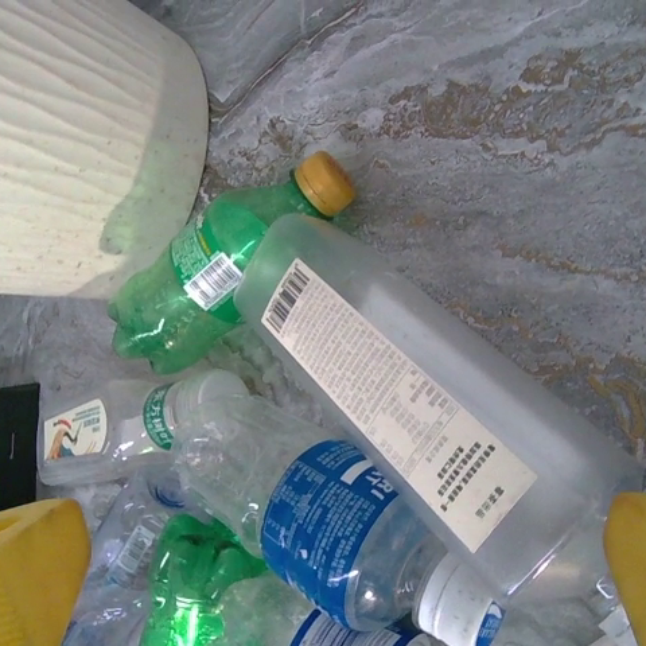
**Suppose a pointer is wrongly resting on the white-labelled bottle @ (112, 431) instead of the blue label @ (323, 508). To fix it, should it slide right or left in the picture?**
Right

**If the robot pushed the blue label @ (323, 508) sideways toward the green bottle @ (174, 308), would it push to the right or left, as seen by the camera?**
Left

